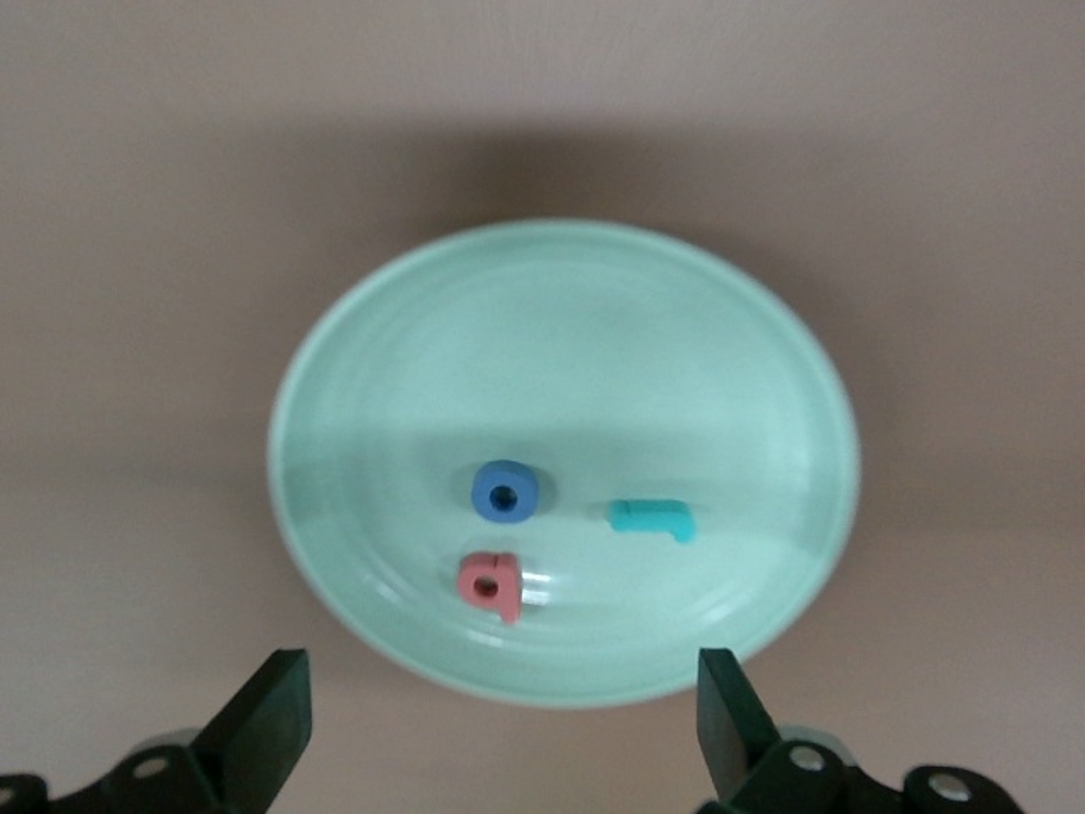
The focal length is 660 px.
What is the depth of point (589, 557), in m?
0.266
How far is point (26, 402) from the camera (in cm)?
25.0
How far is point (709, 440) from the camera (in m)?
0.239
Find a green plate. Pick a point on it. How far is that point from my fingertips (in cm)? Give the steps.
Where the fingertips would meet: at (506, 662), depth: about 16.4 cm
Green plate: at (560, 340), depth: about 22.3 cm
Ahead = object depth - fingertip depth = 22.3 - 16.4 = 5.9 cm
Right of the fingertips: about 1.5 cm
Down from the fingertips: about -8.7 cm
Total distance = sqrt(ahead^2 + right^2 + down^2) = sqrt(5.9^2 + 1.5^2 + (-8.7)^2) = 10.6 cm
